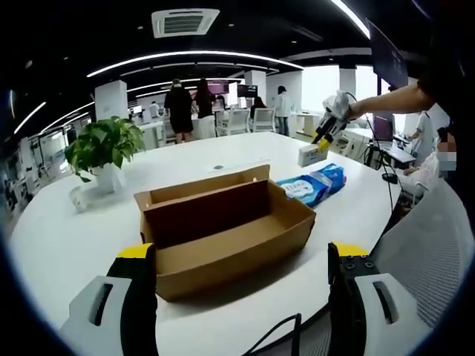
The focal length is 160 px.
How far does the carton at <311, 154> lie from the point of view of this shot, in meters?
approx. 0.468 meters

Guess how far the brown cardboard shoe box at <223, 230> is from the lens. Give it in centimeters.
approx. 33.7 centimeters

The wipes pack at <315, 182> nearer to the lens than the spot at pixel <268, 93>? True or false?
true

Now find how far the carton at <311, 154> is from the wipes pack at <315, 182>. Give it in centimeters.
approx. 8.9 centimeters

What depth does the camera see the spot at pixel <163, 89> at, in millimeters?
approx. 5162 millimeters

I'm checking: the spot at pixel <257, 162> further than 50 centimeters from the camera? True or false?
true

